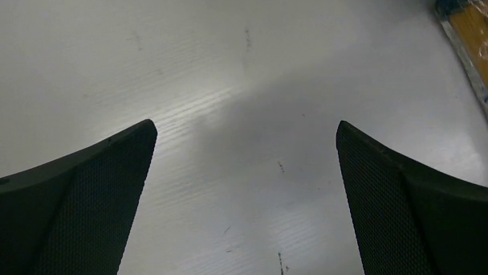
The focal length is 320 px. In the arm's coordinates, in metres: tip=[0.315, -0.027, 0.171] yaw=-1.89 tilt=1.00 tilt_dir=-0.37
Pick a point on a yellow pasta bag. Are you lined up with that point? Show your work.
Yellow pasta bag: pixel (485, 49)
Spot straight below the gripper: (237, 127)
Error right in the picture ≈ 0.238 m
Error up in the picture ≈ 0.077 m
Picture right, in the arm's axes = (cos(yaw), sin(yaw)) = (cos(-1.89), sin(-1.89)) = (-0.314, -0.949)
Picture up, in the arm's axes = (-sin(yaw), cos(yaw)) = (0.949, -0.314)
Move = error right × picture right + error up × picture up = 0.238 × (-0.314, -0.949) + 0.077 × (0.949, -0.314) = (-0.002, -0.250) m
Target = tip + move = (0.315, -0.027) + (-0.002, -0.250) = (0.313, -0.277) m
Length of the move = √((-0.002)² + (-0.250)²) = 0.250 m
Lined up (within 0.02 m)? 0.250 ≥ 0.02, so no
